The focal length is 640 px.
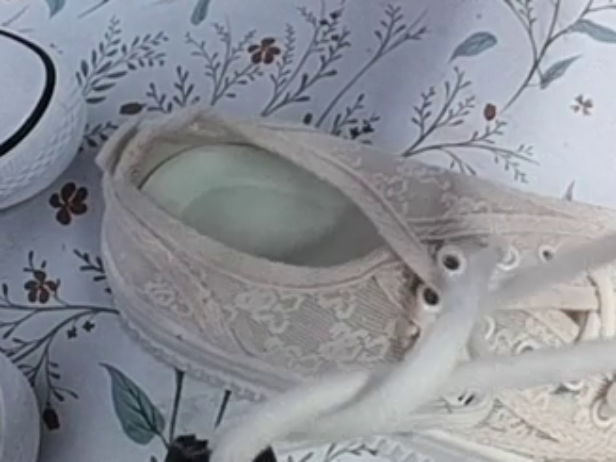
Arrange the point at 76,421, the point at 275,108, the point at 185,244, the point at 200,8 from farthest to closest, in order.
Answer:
the point at 200,8 → the point at 275,108 → the point at 76,421 → the point at 185,244

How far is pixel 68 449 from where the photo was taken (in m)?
0.203

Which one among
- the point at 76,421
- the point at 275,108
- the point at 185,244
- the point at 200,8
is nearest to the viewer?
the point at 185,244

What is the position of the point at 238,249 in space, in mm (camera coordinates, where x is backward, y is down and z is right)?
(-164, 5, -18)

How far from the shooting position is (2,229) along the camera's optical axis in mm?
233

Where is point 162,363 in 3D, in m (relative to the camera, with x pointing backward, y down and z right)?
(-0.217, 0.046, -0.049)

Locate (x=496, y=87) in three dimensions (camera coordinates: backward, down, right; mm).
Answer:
(-264, -59, 82)

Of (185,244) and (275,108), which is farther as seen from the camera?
(275,108)

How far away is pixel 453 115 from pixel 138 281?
0.487 ft

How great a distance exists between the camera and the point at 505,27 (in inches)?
10.93

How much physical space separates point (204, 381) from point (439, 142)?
12.9cm

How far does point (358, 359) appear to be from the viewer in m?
0.162

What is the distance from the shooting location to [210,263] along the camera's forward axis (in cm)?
15.9

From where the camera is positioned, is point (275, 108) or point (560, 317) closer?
point (560, 317)

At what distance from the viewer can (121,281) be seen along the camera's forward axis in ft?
0.597

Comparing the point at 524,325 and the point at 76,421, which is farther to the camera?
the point at 76,421

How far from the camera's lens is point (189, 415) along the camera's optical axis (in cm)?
21.0

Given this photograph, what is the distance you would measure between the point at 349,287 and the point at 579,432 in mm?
78

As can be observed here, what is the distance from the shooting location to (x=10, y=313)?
8.67 inches

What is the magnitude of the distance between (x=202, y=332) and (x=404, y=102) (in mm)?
137

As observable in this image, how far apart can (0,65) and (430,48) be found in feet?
0.589

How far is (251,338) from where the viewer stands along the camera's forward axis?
167 millimetres

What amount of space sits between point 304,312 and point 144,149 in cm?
5.6
